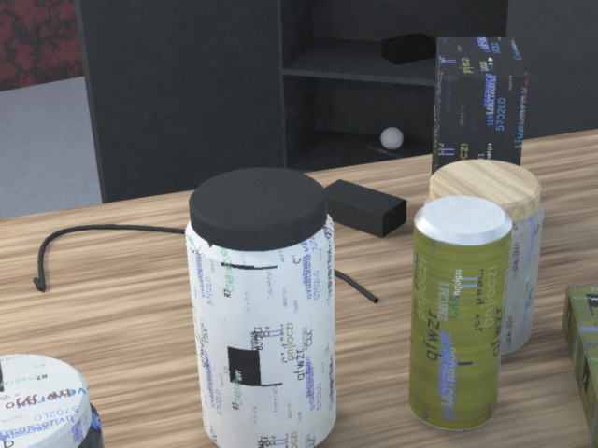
Operator: Please tell me whether the jar seen at (263, 307) or the box seen at (364, 208) is farther from the camera.
Robot: The box
Operator: From the camera, how far is the surface at (266, 294)? In centimeters, please.
Robot: Around 49.1 centimetres
Operator: Relative to the can seen at (458, 311), how far back does the surface at (237, 163) sit? In centimeters, please.
Robot: Around 104.0 centimetres
Operator: What's the camera's distance to the surface at (340, 400)? In centimeters, please.
Robot: Around 59.7 centimetres
Operator: Is the surface at (548, 282) nearer to the camera than the surface at (102, 421), or the other way round?
Robot: The surface at (102, 421)
Operator: More than 50 centimetres between the camera and the surface at (442, 115)? Reply YES or NO.
Robot: YES
